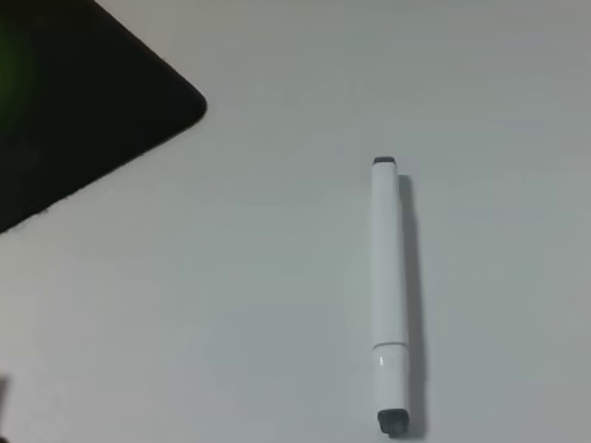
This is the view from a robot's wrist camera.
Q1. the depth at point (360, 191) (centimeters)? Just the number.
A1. 49.9

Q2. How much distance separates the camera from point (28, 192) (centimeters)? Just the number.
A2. 51.3

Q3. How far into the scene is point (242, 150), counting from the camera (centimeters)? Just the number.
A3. 52.8

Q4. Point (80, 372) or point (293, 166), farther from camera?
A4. point (293, 166)

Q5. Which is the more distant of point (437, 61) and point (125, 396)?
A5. point (437, 61)

